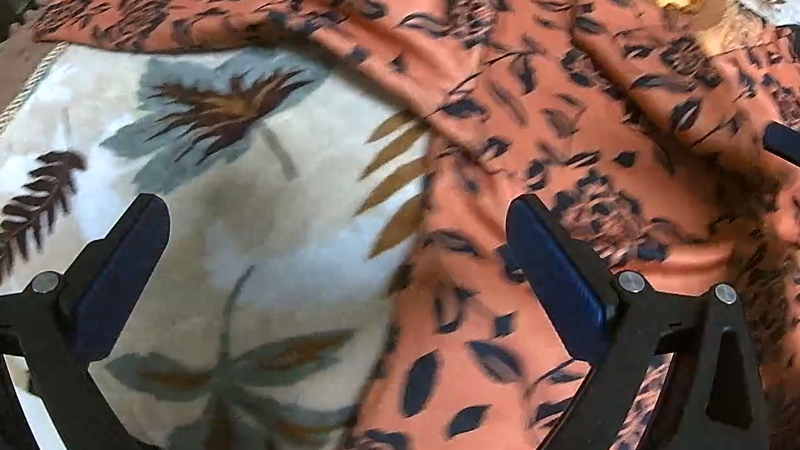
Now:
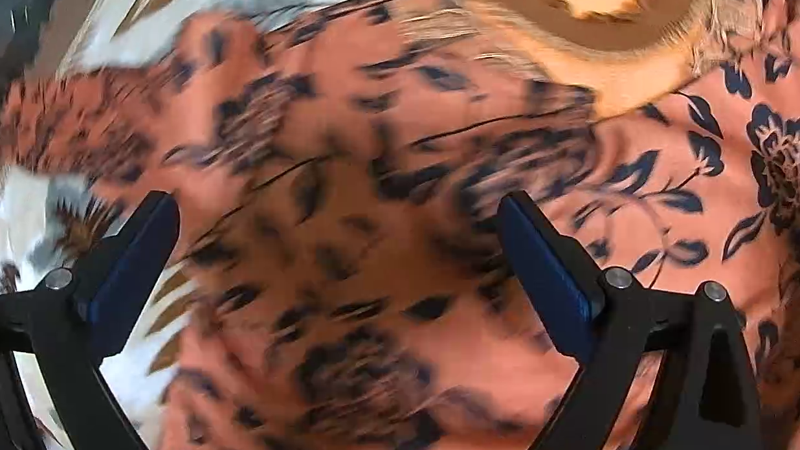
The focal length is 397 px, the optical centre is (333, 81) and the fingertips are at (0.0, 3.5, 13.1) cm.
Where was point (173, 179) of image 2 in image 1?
[410, 40]
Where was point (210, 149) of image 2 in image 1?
[442, 25]
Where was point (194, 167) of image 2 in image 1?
[429, 35]
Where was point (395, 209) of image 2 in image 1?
[587, 92]
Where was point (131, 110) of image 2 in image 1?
out of view
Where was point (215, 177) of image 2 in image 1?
[449, 47]
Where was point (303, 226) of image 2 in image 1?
[527, 97]
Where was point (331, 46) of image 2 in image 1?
out of view
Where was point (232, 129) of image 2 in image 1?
[457, 14]
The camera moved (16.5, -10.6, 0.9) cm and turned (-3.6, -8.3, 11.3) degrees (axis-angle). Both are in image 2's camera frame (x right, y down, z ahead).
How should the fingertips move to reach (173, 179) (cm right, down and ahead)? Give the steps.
In image 1: (410, 40)
Lens distortion: small
Without the rotation = (410, 40) rotated by (3.6, 8.3, -11.3) degrees = (460, -8)
Parallax in x = 460 - 173 = 287 px
Pixels from centre = 460 - 333 = 127 px
Depth = (focal length * move right - pixels from centre * move ahead) / parallax = (397 * 16.5 - 127 * 0.9) / 287 = (6550.5 - 114.3) / 287 = 6436.2 / 287 = 22.4 cm
Right of the camera ≈ -9.8 cm
Down from the camera ≈ 5.9 cm
Offset = (right, down, depth) - fingertips = (-9.8, 5.9, 22.4) - (0.0, 3.5, 13.1) = (-9.8, 2.4, 9.3) cm
Is that point where the fingertips would close? no
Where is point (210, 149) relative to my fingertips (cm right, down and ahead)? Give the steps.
In image 1: (442, 25)
Lens distortion: small
Without the rotation = (442, 25) rotated by (3.6, 8.3, -11.3) degrees = (492, -32)
Parallax in x = 492 - 210 = 282 px
Pixels from centre = 492 - 333 = 159 px
Depth = (focal length * move right - pixels from centre * move ahead) / parallax = (397 * 16.5 - 159 * 0.9) / 282 = (6550.5 - 143.1) / 282 = 6407.4 / 282 = 22.7 cm
Right of the camera ≈ -7.4 cm
Down from the camera ≈ 4.1 cm
Offset = (right, down, depth) - fingertips = (-7.4, 4.1, 22.7) - (0.0, 3.5, 13.1) = (-7.4, 0.6, 9.6) cm
Is that point where the fingertips would close? no
